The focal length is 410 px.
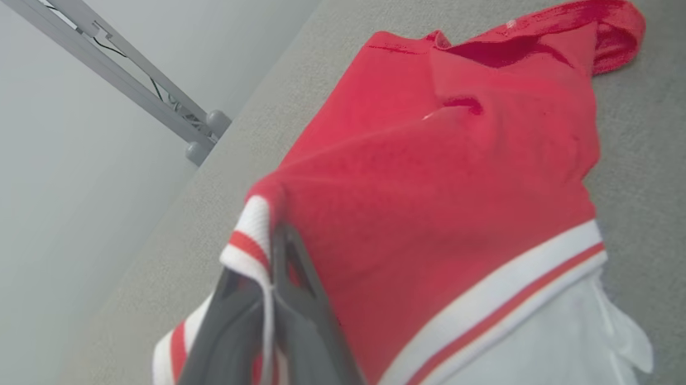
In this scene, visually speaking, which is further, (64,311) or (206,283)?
(64,311)

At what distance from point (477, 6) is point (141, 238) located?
0.675m

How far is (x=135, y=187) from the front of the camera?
0.709m

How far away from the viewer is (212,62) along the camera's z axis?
0.753 m

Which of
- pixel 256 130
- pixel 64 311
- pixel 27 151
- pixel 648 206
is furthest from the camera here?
pixel 64 311

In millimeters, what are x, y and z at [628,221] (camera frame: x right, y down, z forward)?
(138, 14, 217)

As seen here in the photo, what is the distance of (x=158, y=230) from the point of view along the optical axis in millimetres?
480

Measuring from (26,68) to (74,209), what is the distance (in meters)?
0.241

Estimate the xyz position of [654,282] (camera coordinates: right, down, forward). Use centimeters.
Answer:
(13.9, 4.1, 20.0)

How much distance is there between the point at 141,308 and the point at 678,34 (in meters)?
0.490

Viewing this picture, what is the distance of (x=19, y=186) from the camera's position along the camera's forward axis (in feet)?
1.832

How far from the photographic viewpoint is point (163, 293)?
16.33 inches

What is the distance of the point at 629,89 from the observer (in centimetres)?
25.5

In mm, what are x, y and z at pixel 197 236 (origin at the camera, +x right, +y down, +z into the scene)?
(-163, 50, 438)

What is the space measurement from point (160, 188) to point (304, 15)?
18.61 inches

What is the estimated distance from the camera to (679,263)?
7.89 inches

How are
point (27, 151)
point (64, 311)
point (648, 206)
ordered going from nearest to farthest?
point (648, 206), point (27, 151), point (64, 311)

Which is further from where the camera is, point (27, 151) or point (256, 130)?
point (27, 151)

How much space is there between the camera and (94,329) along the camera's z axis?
440 millimetres

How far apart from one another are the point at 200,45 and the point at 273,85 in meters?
0.284

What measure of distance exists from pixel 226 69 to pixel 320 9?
10.92 inches

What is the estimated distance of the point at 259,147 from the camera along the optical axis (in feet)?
1.542

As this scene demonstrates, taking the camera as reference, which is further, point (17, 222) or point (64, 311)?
point (64, 311)
